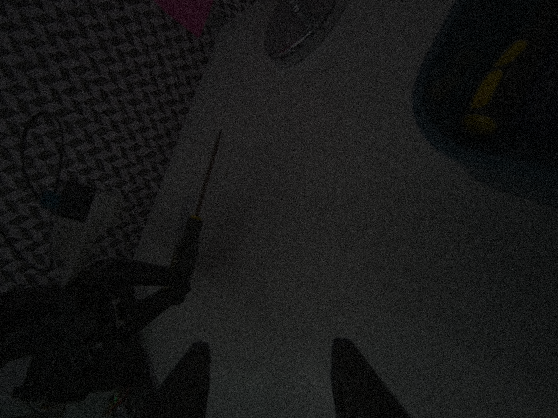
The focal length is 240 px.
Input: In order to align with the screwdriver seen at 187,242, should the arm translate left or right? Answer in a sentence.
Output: To grasp the screwdriver seen at 187,242, the jaws have to slide left.
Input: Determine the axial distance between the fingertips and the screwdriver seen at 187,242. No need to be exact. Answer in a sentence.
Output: To be level with the screwdriver seen at 187,242, the gripper must still advance 7 inches.
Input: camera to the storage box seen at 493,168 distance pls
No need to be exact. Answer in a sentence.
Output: The range from the camera to the storage box seen at 493,168 is 4 inches.
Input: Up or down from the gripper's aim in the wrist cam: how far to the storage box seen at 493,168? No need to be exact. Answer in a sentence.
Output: In the end effector frame, the vertical misalignment between the approach axis and the storage box seen at 493,168 is 2 inches up.
